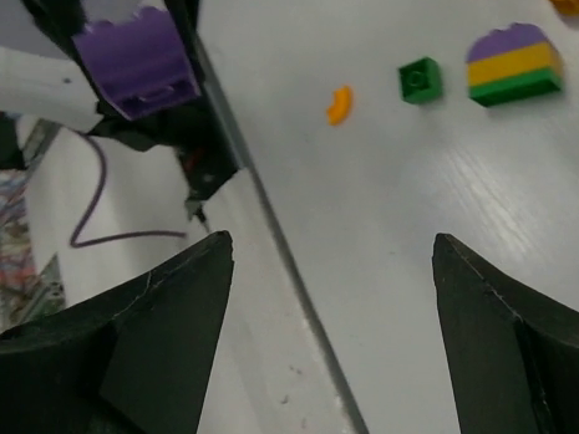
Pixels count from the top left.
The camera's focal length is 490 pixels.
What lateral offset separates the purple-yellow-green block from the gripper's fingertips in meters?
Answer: 0.128 right
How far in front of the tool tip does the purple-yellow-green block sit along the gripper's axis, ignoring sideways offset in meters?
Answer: 0.222
